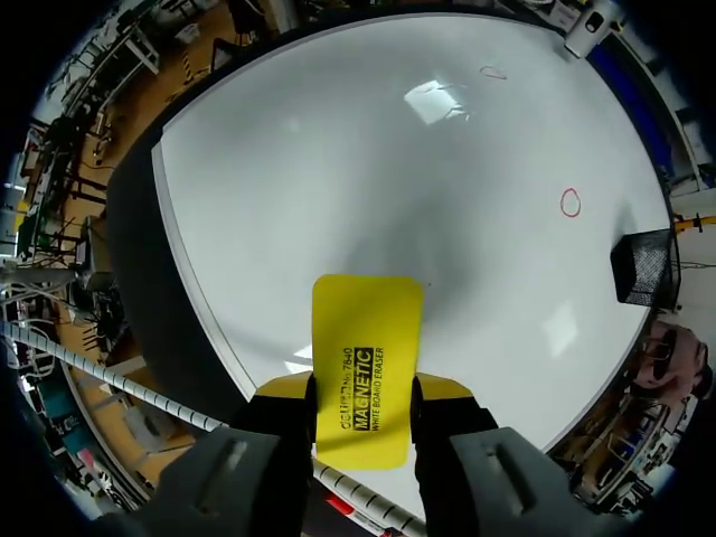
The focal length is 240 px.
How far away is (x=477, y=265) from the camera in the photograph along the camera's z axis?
0.165 metres

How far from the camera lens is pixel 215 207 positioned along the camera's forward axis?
16.5cm

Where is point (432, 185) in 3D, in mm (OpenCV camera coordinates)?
(52, -67, 165)

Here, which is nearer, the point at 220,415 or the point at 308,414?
the point at 308,414

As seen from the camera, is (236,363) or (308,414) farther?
(236,363)

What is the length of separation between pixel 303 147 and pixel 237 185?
0.063m

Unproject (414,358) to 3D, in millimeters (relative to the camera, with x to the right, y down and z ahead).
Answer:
(21, 35, 92)

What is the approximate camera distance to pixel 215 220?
16.5 centimetres

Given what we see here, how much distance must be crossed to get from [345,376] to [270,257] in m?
0.111

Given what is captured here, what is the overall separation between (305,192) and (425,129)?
0.112 metres

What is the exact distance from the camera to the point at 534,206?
0.541 feet

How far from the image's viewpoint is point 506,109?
0.165m

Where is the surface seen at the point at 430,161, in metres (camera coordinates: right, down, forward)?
(0.052, -0.088, 0.165)

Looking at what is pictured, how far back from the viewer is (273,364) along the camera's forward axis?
0.164 meters

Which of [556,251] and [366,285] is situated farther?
[556,251]

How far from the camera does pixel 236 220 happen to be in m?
0.165

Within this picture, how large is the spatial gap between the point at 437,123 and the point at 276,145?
13.7 cm

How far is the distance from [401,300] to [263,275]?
0.377 ft

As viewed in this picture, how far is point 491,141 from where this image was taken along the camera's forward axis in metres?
0.165

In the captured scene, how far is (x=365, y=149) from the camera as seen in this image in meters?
0.165

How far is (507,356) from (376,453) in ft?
0.456
